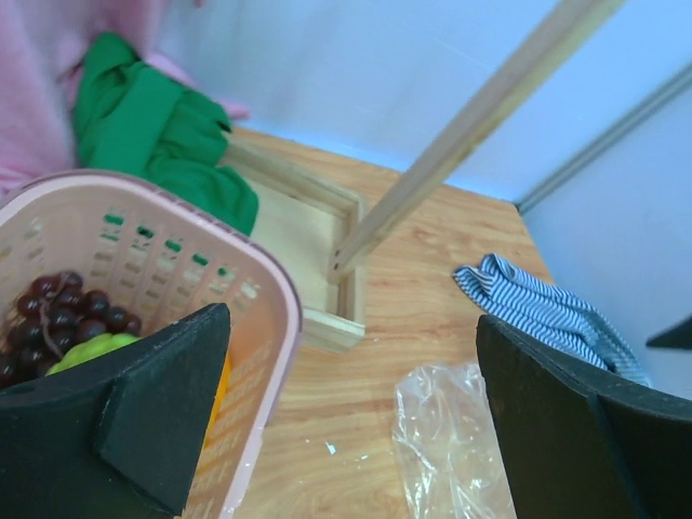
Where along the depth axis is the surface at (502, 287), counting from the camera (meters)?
approximately 0.75 m
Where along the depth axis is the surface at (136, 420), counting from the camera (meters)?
approximately 0.09 m
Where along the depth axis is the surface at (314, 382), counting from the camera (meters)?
approximately 0.48 m
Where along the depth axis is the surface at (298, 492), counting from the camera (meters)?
approximately 0.41 m
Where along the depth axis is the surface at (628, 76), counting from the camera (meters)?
approximately 0.78 m
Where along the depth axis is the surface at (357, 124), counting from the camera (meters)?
approximately 0.74 m
